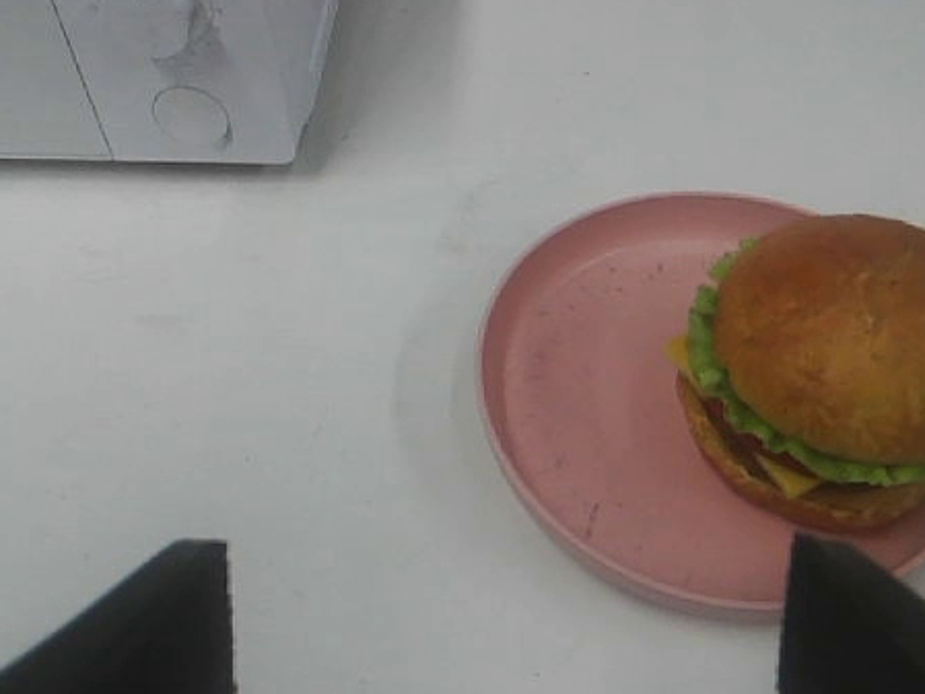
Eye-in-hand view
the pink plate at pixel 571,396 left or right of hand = right
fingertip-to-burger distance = 0.253 meters
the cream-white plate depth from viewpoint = cream-white plate not found
